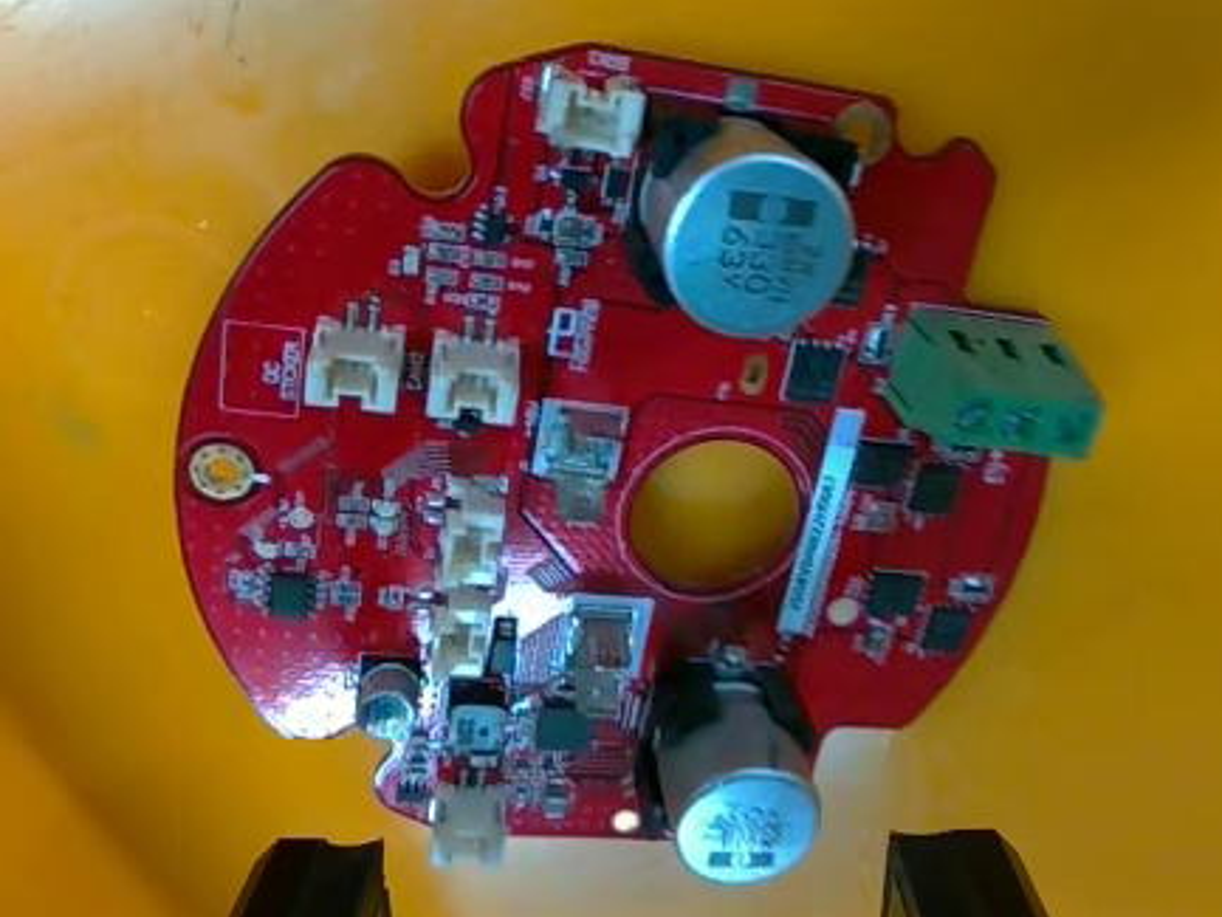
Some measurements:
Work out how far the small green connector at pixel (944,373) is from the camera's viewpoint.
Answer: That's 10.4 cm.
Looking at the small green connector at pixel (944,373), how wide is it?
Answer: I'd estimate 1.9 cm.
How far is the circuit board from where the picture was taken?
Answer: About 10.9 cm from the camera.
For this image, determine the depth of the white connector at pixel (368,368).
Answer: 10.0 cm.
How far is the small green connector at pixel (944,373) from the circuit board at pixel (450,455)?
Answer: Somewhere around 4.8 cm.
